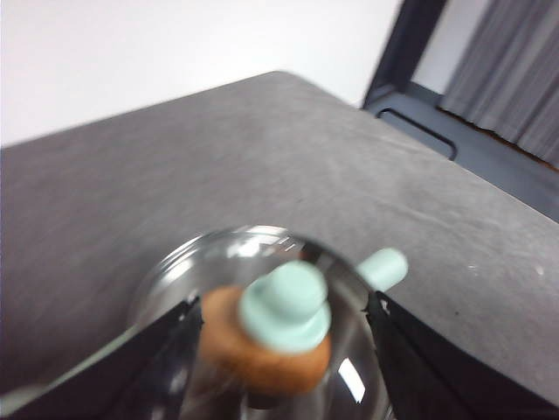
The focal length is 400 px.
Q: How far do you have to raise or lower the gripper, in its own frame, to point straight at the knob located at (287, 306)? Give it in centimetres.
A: down: 4.4 cm
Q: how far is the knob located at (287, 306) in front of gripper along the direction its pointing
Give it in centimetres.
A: 6.5 cm
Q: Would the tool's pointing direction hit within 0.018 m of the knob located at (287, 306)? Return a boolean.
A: false
